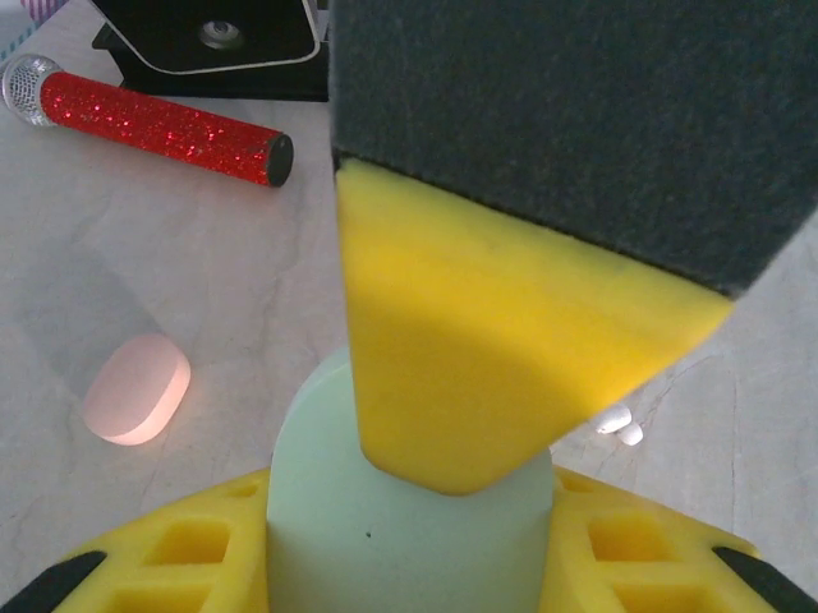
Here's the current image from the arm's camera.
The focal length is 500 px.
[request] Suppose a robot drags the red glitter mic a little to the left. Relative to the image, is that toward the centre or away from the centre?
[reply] Away from the centre
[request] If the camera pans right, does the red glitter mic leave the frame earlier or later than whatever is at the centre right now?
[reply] Earlier
